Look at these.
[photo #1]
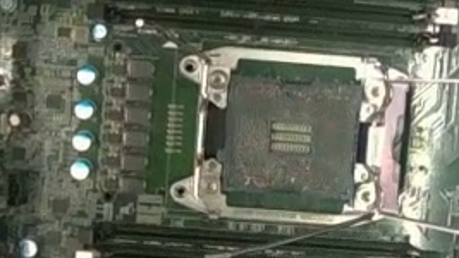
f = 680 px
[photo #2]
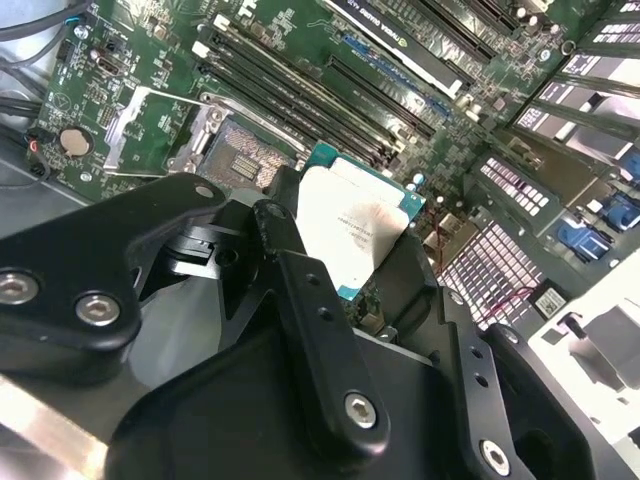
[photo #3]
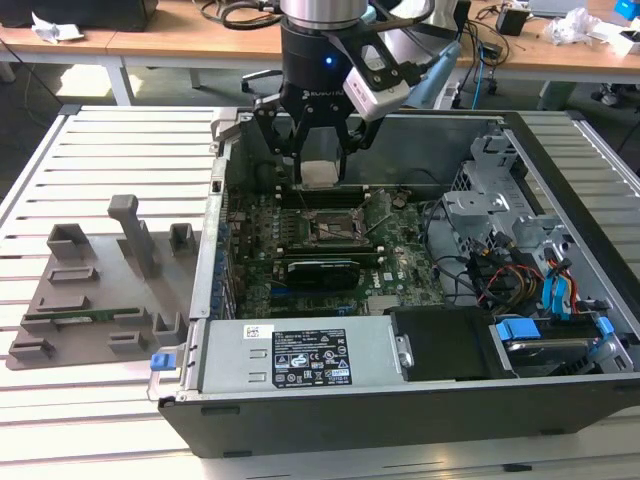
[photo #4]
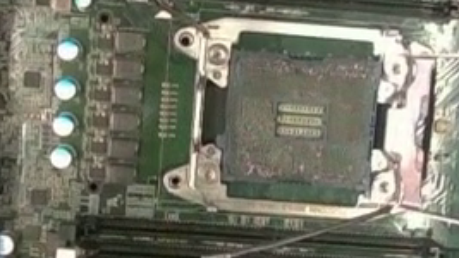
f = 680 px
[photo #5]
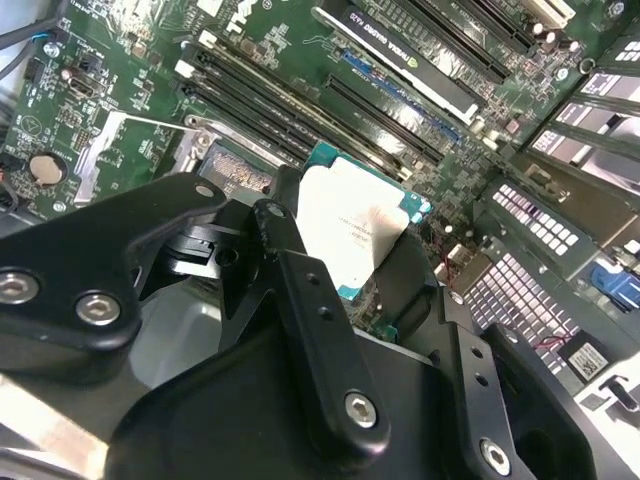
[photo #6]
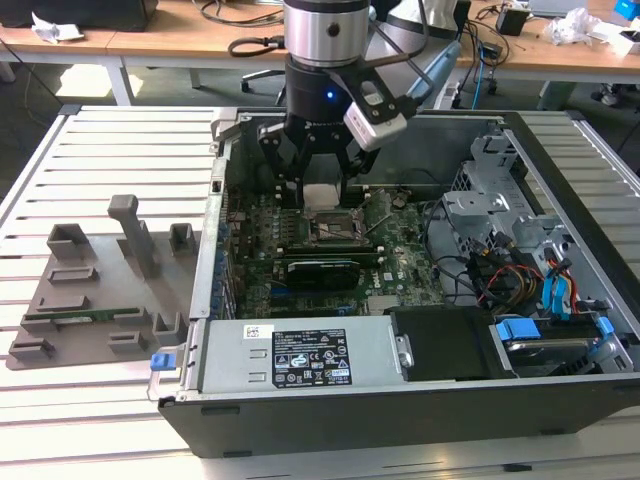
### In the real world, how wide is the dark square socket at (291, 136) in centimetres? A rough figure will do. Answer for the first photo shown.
6 centimetres

